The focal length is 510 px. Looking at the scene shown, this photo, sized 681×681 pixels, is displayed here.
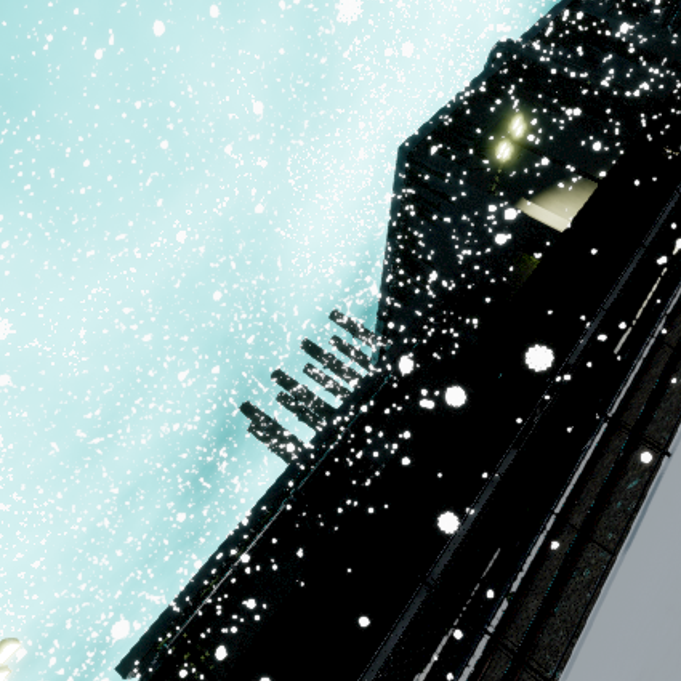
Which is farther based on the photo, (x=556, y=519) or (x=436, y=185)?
(x=436, y=185)

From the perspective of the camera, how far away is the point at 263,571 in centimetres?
2881

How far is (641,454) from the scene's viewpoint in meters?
8.54

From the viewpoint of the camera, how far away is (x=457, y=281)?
37499 millimetres

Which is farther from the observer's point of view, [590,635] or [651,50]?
[651,50]

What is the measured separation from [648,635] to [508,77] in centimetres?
3724

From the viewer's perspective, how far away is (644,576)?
6.54 metres

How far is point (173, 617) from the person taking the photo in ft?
87.7

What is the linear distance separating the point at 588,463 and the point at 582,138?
92.4 feet

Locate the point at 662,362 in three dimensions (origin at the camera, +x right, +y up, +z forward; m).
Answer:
(7.79, -0.54, 12.20)

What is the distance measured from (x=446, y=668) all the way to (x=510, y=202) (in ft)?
79.1

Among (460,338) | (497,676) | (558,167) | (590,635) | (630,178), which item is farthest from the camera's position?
(558,167)

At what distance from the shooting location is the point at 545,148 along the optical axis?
32354mm

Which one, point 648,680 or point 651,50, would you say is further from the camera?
point 651,50

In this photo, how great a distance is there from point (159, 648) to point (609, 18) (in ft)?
175

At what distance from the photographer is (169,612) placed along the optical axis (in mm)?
26842

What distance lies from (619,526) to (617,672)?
299 centimetres

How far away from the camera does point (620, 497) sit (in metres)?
8.84

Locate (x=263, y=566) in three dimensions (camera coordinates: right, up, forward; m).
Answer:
(-4.30, -12.83, 28.94)

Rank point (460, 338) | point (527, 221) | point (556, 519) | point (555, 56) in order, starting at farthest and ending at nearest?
point (555, 56), point (527, 221), point (460, 338), point (556, 519)

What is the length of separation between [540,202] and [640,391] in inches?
800

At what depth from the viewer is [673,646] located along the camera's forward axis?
5113mm

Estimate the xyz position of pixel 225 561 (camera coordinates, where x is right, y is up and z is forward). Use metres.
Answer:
(-6.37, -12.33, 28.46)
